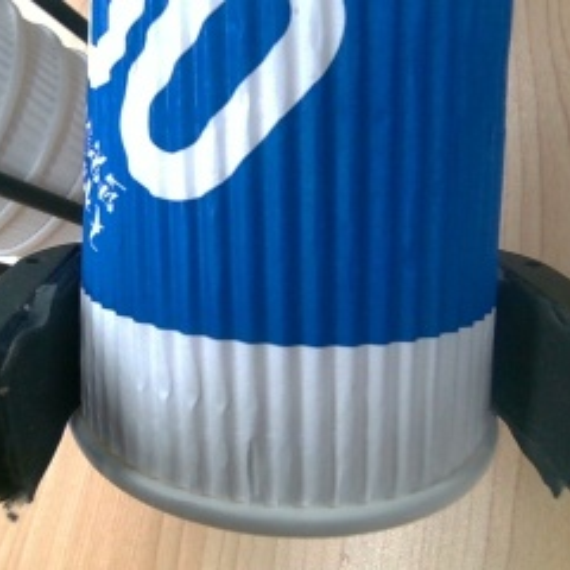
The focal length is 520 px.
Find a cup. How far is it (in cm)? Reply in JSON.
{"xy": [288, 238], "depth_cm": 5.4}
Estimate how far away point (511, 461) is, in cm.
14.2
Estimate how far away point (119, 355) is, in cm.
6.4
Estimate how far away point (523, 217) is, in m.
0.154
